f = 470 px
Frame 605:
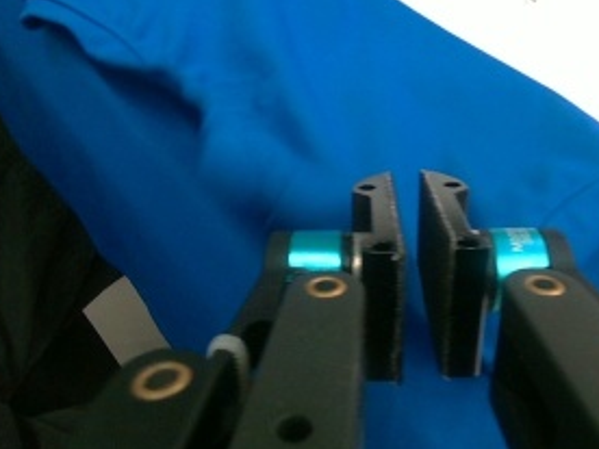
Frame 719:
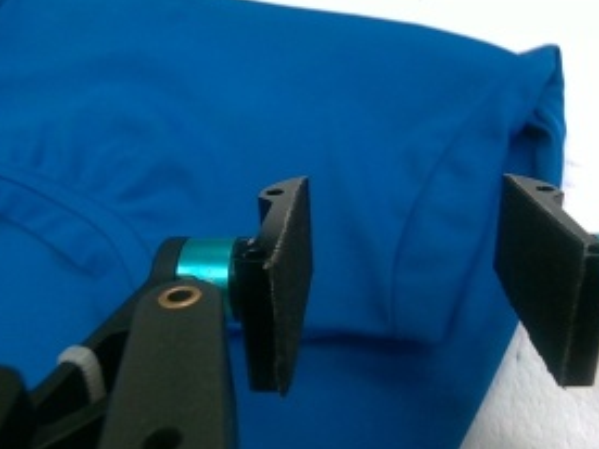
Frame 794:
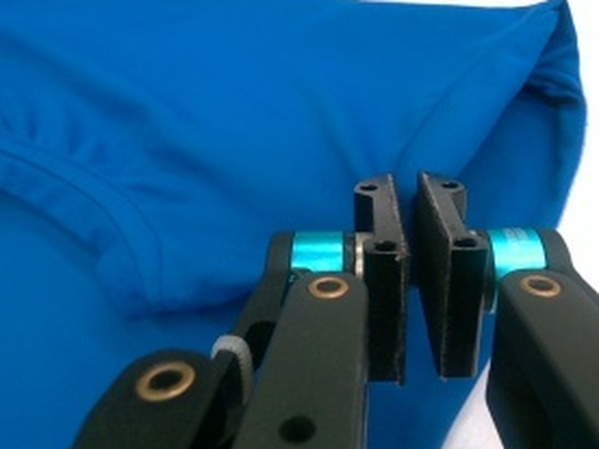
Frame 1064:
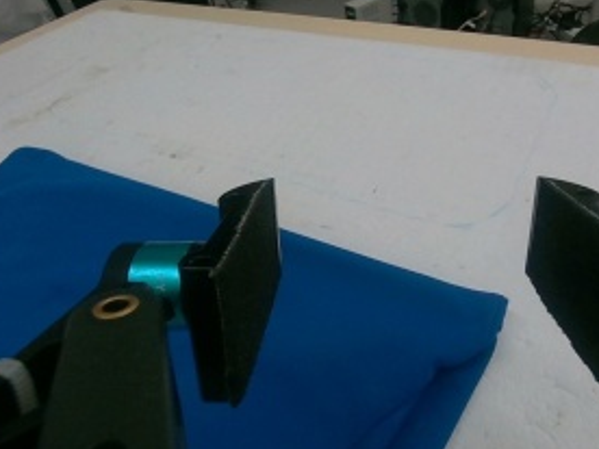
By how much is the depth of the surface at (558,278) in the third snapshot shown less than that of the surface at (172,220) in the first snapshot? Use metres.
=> 0.092 m
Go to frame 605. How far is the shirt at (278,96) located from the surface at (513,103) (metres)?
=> 0.099 m
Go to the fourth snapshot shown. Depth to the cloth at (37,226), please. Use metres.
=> 0.312 m
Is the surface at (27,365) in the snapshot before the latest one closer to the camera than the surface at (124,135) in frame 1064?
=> Yes
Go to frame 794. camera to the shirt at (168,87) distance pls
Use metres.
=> 0.193 m
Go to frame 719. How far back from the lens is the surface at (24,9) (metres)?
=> 0.294 m
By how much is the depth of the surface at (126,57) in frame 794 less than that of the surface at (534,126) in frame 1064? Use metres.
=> 0.090 m
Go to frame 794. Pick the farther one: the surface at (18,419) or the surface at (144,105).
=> The surface at (144,105)
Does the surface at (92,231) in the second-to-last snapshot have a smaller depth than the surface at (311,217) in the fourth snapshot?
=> Yes
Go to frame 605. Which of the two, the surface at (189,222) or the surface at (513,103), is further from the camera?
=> The surface at (513,103)
